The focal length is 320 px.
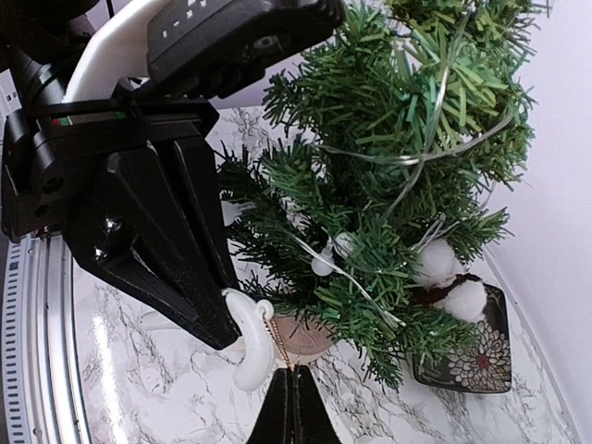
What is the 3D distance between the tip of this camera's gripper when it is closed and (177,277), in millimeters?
53

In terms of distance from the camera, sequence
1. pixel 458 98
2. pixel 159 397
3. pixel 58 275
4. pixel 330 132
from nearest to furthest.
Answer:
pixel 458 98 → pixel 330 132 → pixel 159 397 → pixel 58 275

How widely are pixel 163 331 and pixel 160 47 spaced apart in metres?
0.378

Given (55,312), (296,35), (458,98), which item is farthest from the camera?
(55,312)

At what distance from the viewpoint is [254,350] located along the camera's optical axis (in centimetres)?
10.2

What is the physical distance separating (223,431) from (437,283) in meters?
0.292

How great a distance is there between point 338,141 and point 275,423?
14.3cm

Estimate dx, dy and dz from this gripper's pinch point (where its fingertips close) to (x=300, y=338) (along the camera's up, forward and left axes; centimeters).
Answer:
(-8.5, 25.9, -1.3)

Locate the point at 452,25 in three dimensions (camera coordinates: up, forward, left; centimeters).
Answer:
(7.8, 10.0, -6.6)

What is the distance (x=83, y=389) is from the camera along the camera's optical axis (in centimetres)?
30.1

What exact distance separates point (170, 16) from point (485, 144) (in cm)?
13.4

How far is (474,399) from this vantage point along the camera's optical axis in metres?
0.373

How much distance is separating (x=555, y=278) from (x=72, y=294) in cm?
78.8

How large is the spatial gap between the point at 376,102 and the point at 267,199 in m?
0.085

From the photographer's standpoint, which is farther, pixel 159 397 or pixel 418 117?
pixel 159 397

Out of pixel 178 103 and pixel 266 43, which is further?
pixel 178 103

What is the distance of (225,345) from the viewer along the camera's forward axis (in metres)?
0.115

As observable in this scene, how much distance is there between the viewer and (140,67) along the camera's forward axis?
0.097 meters

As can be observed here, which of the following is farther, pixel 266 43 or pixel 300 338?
pixel 300 338

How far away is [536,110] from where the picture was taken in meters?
0.417

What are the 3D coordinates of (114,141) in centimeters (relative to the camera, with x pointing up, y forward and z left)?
(2.6, 9.4, 5.8)

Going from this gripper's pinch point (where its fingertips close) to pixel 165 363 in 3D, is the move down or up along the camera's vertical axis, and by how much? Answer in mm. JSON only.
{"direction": "down", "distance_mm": 126}

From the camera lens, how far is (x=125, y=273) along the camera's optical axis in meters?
0.120

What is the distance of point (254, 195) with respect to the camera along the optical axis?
0.186 m

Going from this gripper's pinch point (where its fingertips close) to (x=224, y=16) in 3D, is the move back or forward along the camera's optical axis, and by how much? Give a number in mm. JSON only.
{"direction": "back", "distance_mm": 31}

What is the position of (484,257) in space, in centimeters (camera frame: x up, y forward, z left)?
(-7.5, 55.0, -39.0)

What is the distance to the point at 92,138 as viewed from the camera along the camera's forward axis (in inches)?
3.45
